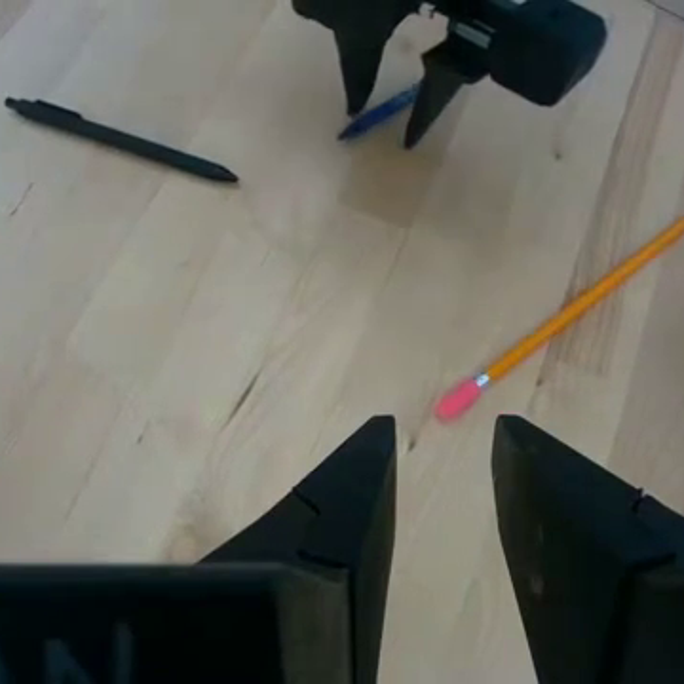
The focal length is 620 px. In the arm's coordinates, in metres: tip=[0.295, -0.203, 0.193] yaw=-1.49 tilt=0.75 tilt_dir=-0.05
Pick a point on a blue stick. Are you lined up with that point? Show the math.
Blue stick: at (379, 114)
Where the gripper would land if lowered straight down: (361, 546)
Gap right in the image ≈ 0.007 m
Gap up in the image ≈ 0.252 m
Image right, in the arm's axes = (cos(yaw), sin(yaw)) = (cos(-1.49), sin(-1.49)) = (0.081, -0.997)
Image up, in the arm's axes = (-sin(yaw), cos(yaw)) = (0.997, 0.081)
Move = gap right · image right + gap up · image up = 0.007 · (0.081, -0.997) + 0.252 · (0.997, 0.081) = (0.252, 0.013) m
Target = tip + move = (0.295, -0.203) + (0.252, 0.013) = (0.547, -0.190) m
Distance to move = √(0.252² + 0.013²) = 0.252 m
Lined up (within 0.02 m)? 0.252 ≥ 0.02, so no
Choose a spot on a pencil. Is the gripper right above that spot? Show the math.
Pencil: at (464, 396)
Where the gripper would land if lowered straight down: (361, 546)
Gap right in the image ≈ 0.051 m
Gap up in the image ≈ 0.073 m
Image right, in the arm's axes = (cos(yaw), sin(yaw)) = (cos(-1.49), sin(-1.49)) = (0.081, -0.997)
Image up, in the arm's axes = (-sin(yaw), cos(yaw)) = (0.997, 0.081)
Move = gap right · image right + gap up · image up = 0.051 · (0.081, -0.997) + 0.073 · (0.997, 0.081) = (0.077, -0.045) m
Target = tip + move = (0.295, -0.203) + (0.077, -0.045) = (0.372, -0.248) m
Distance to move = √(0.077² + (-0.045)²) = 0.089 m
Lined up (within 0.02 m)? 0.089 ≥ 0.02, so no
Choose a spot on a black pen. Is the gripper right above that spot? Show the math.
Black pen: at (50, 114)
Where the gripper would land if lowered straight down: (361, 546)
Gap right in the image ≈ -0.186 m
Gap up in the image ≈ 0.240 m
Image right, in the arm's axes = (cos(yaw), sin(yaw)) = (cos(-1.49), sin(-1.49)) = (0.081, -0.997)
Image up, in the arm's axes = (-sin(yaw), cos(yaw)) = (0.997, 0.081)
Move = gap right · image right + gap up · image up = -0.186 · (0.081, -0.997) + 0.240 · (0.997, 0.081) = (0.224, 0.205) m
Target = tip + move = (0.295, -0.203) + (0.224, 0.205) = (0.519, 0.002) m
Distance to move = √(0.224² + 0.205²) = 0.304 m
Lined up (within 0.02 m)? 0.304 ≥ 0.02, so no
